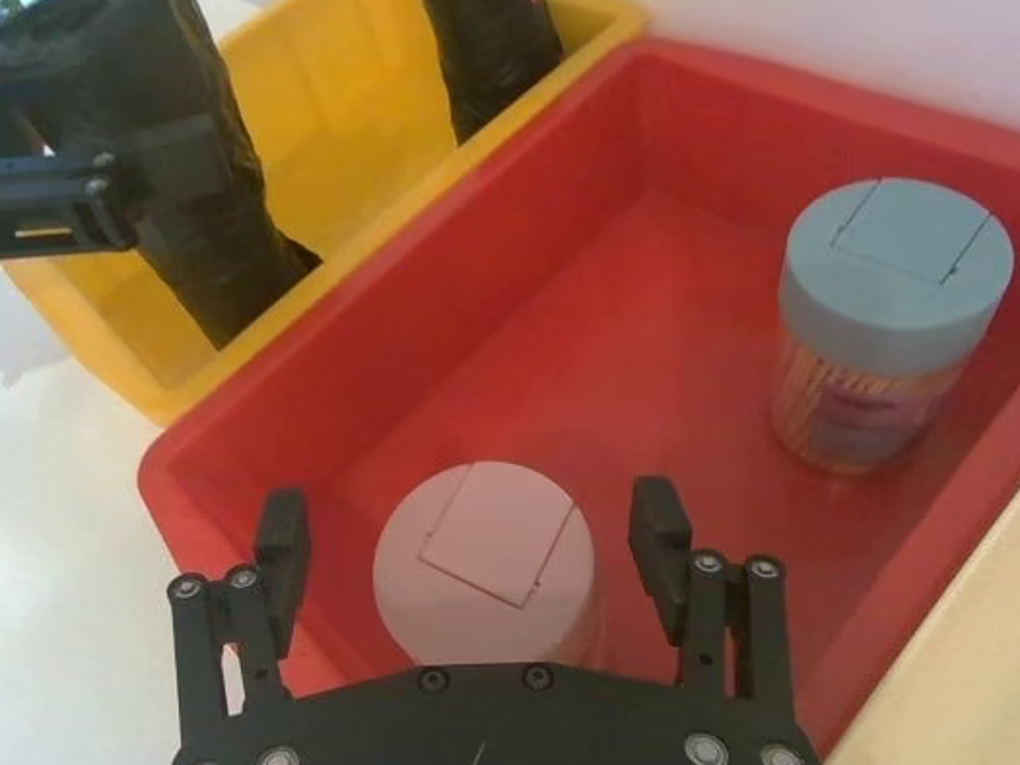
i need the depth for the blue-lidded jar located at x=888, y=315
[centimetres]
About 17.5 centimetres.
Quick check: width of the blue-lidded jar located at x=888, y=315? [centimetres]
About 4.9 centimetres.
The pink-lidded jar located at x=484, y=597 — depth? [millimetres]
About 168 millimetres.
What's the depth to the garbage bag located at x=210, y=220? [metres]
About 0.232 metres.
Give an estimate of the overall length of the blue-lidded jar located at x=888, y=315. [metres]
About 0.087 metres.
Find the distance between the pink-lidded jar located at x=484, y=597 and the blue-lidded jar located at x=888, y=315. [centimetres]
About 11.3 centimetres.
